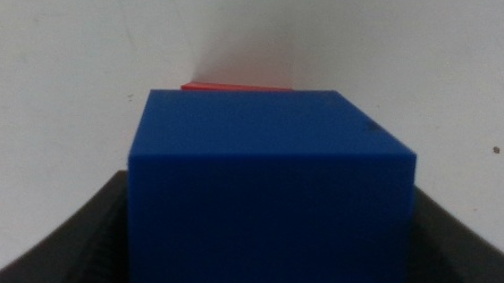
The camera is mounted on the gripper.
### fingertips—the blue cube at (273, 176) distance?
Around 2.2 centimetres

